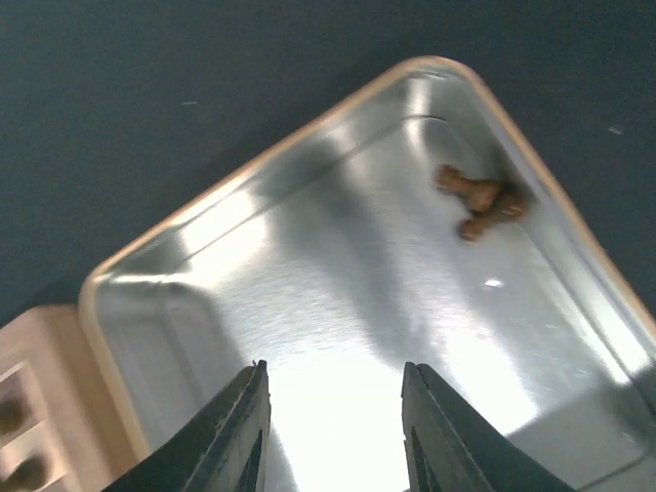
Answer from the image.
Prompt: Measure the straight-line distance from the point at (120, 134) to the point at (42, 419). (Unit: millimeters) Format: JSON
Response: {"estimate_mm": 161}

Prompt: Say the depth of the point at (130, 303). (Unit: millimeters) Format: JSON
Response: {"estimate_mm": 216}

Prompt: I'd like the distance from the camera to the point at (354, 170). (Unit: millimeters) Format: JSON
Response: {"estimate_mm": 205}

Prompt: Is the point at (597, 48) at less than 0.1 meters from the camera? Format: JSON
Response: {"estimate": false}

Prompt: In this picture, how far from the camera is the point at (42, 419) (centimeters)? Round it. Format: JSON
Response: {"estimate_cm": 20}

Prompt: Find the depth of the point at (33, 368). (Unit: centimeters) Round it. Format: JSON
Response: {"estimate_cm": 21}

